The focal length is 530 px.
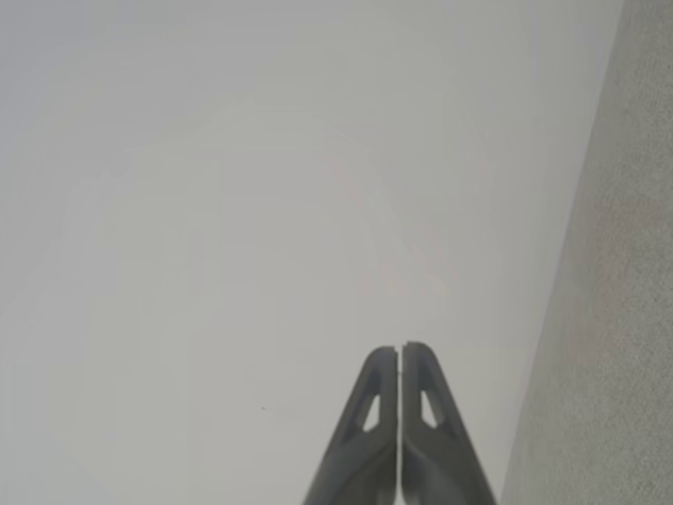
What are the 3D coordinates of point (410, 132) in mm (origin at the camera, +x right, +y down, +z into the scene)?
(70, -113, 496)

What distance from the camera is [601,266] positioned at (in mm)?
310

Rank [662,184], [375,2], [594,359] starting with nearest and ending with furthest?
[662,184], [594,359], [375,2]

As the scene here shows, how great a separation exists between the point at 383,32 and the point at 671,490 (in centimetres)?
40.6

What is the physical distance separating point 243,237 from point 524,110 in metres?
0.30

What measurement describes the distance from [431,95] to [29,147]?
37.8 cm

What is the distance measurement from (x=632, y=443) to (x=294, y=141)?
375 mm

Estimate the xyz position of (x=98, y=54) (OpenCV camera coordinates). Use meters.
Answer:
(-0.209, -0.174, 0.487)

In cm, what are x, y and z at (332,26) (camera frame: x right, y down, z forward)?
(-0.3, -19.9, 46.8)

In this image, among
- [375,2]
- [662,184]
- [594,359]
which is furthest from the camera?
[375,2]

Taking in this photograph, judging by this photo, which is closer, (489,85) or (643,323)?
(643,323)

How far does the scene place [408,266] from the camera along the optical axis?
547 millimetres

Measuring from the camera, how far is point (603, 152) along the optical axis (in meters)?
0.32

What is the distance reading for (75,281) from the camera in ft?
1.86

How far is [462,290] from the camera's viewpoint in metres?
0.55

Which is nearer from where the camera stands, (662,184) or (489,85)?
(662,184)

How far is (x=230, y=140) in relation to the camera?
1.665 feet

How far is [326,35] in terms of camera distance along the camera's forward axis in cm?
47.1

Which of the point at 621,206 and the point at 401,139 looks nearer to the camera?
the point at 621,206

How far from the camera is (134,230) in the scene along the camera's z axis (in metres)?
0.55

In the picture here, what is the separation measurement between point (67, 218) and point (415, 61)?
36.9 cm

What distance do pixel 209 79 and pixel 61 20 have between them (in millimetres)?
132

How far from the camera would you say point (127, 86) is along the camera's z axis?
495mm
